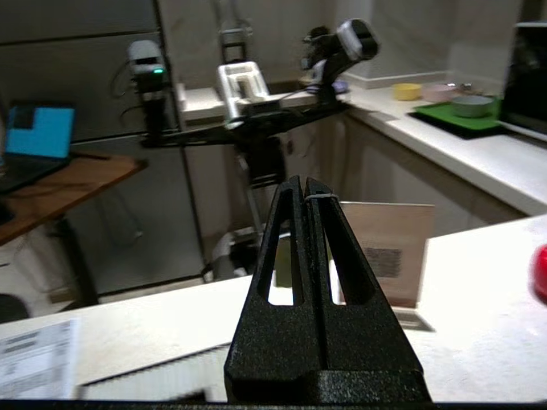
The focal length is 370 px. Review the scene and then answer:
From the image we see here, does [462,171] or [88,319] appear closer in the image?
[88,319]

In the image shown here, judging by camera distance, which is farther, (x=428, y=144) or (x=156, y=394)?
(x=428, y=144)

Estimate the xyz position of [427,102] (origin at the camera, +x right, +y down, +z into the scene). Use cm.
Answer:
(59.1, -39.3, 142.3)

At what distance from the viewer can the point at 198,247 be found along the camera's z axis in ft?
6.363

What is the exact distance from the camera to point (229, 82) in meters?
1.364

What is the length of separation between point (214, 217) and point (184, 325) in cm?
142.9

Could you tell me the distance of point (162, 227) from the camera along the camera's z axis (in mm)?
1836

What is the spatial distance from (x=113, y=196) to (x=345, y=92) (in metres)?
1.150

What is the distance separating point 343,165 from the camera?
170.1cm

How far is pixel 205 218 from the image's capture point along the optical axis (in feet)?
6.215

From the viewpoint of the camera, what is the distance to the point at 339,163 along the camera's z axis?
1740 mm

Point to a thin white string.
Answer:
(322, 196)

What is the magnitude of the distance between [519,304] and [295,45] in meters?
1.913

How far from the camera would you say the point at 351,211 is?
0.432 metres

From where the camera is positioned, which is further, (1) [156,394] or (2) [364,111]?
(2) [364,111]

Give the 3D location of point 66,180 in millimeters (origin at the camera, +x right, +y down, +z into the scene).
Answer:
(-618, -73, 1100)

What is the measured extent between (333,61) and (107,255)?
1381mm

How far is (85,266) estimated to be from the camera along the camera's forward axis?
4.453ft
